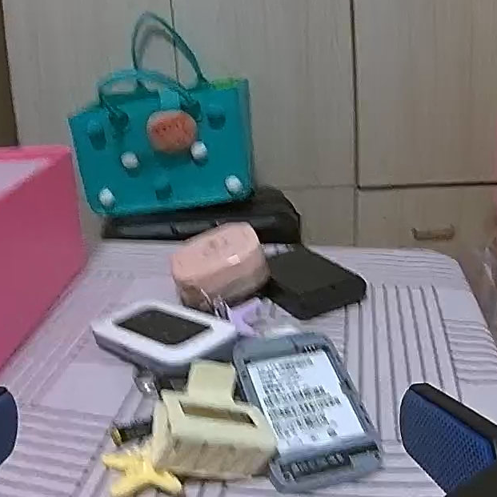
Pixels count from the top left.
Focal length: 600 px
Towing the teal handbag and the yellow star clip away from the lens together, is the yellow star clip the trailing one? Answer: Yes
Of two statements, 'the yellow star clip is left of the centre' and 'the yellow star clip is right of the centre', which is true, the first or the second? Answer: The first
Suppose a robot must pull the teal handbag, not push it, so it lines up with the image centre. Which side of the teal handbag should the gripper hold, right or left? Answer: Right
